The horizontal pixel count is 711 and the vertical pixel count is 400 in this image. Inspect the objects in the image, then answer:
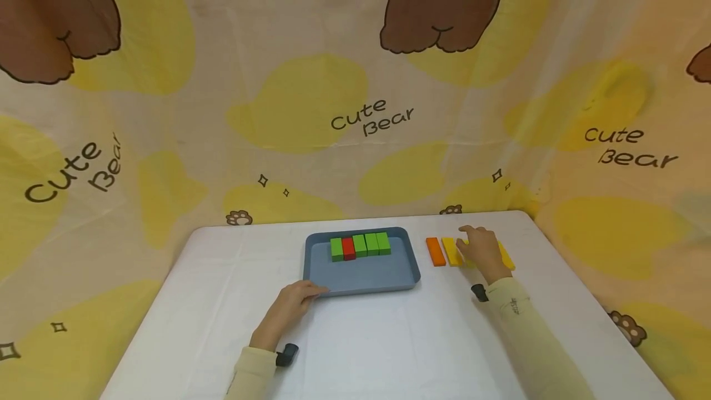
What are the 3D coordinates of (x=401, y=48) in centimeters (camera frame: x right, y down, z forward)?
(7.8, -31.0, 48.7)

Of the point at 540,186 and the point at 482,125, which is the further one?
the point at 540,186

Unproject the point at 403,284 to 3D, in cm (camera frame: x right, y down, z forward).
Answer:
(10.4, 22.5, 62.3)

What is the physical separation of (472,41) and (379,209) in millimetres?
498

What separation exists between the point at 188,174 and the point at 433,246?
2.101ft

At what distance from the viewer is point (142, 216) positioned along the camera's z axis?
1.848ft

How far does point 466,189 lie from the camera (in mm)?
759

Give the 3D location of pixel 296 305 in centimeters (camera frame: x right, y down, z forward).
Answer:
(-12.1, 22.7, 50.5)

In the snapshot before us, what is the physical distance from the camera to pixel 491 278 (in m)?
0.506

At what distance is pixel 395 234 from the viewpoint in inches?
28.05

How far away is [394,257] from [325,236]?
0.637 feet

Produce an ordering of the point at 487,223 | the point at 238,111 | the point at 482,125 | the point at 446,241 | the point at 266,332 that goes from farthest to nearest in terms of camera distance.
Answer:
1. the point at 487,223
2. the point at 446,241
3. the point at 482,125
4. the point at 238,111
5. the point at 266,332

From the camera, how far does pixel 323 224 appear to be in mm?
799

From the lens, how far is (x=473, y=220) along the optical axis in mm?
815

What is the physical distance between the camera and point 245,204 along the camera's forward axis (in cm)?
73.5

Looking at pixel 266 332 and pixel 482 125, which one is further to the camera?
pixel 482 125

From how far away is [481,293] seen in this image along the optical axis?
0.543 meters

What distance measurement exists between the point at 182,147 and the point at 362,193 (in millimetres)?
442

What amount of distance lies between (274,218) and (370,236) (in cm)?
30.4

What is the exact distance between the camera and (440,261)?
66.9 cm

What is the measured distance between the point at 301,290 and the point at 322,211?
12.44 inches

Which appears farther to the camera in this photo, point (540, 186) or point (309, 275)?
point (540, 186)

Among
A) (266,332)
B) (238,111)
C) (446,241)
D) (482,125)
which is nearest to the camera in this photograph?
(266,332)
